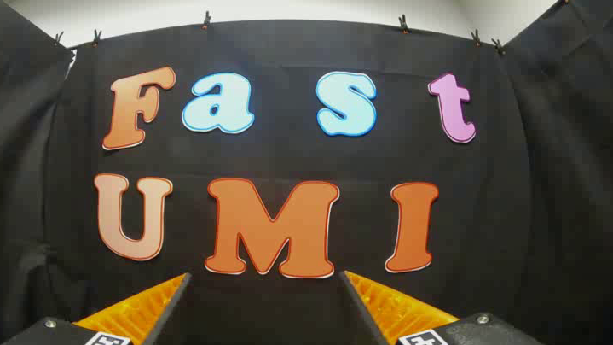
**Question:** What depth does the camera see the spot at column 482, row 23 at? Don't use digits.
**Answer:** one hundred twenty-three centimetres

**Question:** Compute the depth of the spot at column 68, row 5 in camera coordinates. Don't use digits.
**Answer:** ninety-five centimetres

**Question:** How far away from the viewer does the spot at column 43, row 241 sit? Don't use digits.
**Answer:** sixty-one centimetres

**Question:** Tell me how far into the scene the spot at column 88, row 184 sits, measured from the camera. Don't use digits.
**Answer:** seventy-one centimetres

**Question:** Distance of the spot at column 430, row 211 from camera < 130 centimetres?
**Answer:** yes

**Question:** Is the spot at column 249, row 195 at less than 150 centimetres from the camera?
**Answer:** yes

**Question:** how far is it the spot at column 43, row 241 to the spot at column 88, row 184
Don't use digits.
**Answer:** thirty-two centimetres

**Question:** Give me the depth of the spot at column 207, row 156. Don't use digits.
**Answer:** seventy-four centimetres

